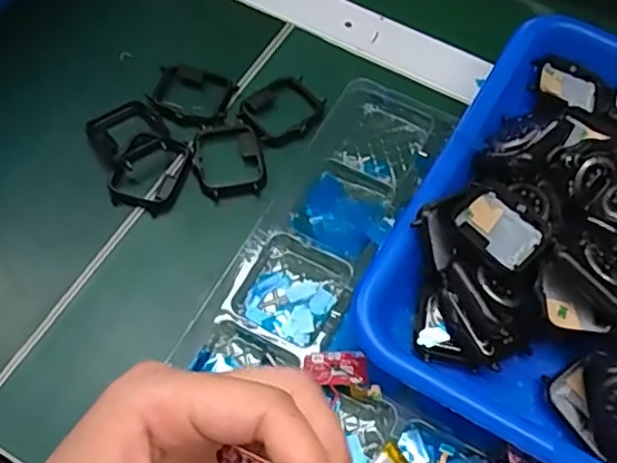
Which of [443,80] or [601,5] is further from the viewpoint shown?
[601,5]

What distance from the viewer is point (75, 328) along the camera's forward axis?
1.005 feet

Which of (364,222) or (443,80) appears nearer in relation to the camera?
(364,222)

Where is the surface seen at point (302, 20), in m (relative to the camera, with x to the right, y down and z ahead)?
(-0.004, -0.134, 0.403)

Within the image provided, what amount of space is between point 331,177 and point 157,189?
0.312ft

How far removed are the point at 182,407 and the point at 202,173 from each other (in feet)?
0.611

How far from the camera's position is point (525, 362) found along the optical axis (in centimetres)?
29.3

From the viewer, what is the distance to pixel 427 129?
37.0 cm

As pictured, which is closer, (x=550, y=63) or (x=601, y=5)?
(x=550, y=63)

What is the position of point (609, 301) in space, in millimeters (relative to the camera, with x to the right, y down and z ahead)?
(130, 30, 274)

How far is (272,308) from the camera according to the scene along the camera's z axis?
0.316 metres

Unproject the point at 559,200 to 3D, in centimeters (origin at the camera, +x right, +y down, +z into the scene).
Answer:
(12.4, -1.5, 31.5)

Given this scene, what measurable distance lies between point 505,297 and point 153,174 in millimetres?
194

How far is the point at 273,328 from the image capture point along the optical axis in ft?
1.014

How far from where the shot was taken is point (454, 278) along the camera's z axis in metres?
0.288

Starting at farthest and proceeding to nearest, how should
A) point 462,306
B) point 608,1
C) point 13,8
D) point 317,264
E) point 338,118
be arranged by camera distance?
point 608,1 > point 13,8 > point 338,118 > point 317,264 > point 462,306

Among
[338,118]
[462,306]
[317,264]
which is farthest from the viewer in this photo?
[338,118]

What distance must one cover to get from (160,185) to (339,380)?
0.471 ft

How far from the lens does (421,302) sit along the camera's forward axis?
0.300 meters

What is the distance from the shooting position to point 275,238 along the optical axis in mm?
326

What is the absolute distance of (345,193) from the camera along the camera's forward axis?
1.150 ft

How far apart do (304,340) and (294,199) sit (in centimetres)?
7.9

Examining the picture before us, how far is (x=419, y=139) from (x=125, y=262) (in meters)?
0.177
